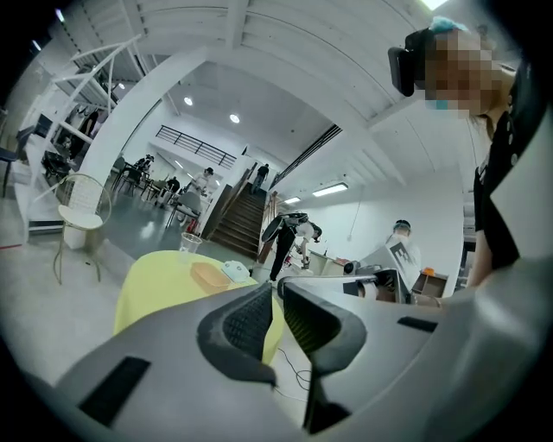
<question>how far away is the surface at (285, 109) from the camera in this shot
A: 433cm
B: 931cm</question>
<answer>A</answer>
<question>Has the surface at (344, 206) got more than 390cm of space between it and the camera?
A: No
B: Yes</question>
<answer>A</answer>
<question>Say the depth of the surface at (327, 242).
A: 1047cm
B: 456cm
C: 691cm
D: 301cm</question>
<answer>D</answer>
<question>Distance of the surface at (167, 129) from the lens?
A: 258cm
B: 492cm
C: 939cm</question>
<answer>B</answer>
<question>camera to the surface at (380, 143) distance pls
A: 89cm
B: 139cm</question>
<answer>B</answer>
